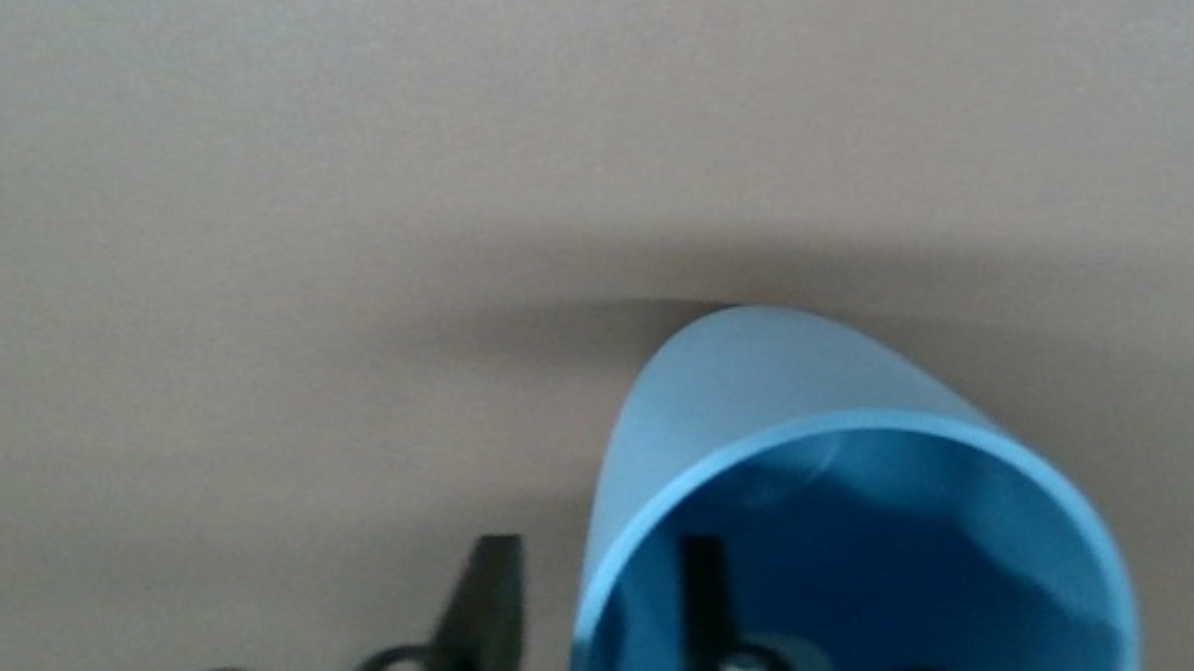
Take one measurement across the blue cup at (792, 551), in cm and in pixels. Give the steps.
Actual size: about 7.1 cm
Opposite edges: (584, 571), (1100, 523)
Size in pixels = sqrt((1100 - 584)^2 + (571 - 523)^2) = 518 px
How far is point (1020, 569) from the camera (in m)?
0.164
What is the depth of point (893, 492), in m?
0.207
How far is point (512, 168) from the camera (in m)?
0.212
